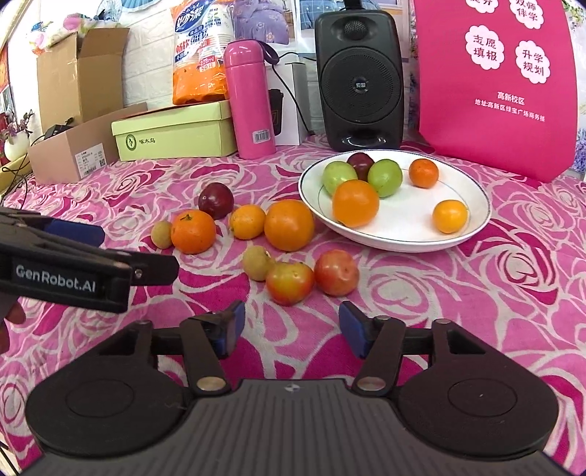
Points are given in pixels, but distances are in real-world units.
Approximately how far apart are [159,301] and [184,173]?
255 mm

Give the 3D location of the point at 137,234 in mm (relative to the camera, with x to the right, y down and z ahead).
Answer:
(-164, -3, 255)

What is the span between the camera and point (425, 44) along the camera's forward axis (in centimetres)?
27.8

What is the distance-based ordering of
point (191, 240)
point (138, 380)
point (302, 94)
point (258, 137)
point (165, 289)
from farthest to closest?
point (302, 94) → point (258, 137) → point (191, 240) → point (165, 289) → point (138, 380)

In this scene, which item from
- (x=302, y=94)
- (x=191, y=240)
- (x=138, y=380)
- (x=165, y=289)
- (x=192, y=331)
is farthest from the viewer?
(x=302, y=94)

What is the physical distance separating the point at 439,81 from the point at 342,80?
5.59 inches

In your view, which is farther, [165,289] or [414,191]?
[414,191]

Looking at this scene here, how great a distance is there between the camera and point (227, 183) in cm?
33.3

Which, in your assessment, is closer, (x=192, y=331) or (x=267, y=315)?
(x=192, y=331)

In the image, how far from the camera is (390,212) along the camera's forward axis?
0.856ft

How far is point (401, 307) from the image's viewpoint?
0.17 metres

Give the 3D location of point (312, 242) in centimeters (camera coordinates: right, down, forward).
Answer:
(1.7, 0.4, 23.7)

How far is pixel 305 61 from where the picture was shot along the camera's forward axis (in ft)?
1.45

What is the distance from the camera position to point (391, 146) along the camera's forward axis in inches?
15.01

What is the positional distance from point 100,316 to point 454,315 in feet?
0.86

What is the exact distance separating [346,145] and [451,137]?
0.537 feet

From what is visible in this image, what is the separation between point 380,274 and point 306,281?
0.06 meters

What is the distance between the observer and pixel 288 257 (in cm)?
22.3

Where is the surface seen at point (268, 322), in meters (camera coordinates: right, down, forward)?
(-0.016, 0.054, 0.169)

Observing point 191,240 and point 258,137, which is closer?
point 191,240

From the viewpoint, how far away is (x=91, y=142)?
0.44 metres

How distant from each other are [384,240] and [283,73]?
1.115ft

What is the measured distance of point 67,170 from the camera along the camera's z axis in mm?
425
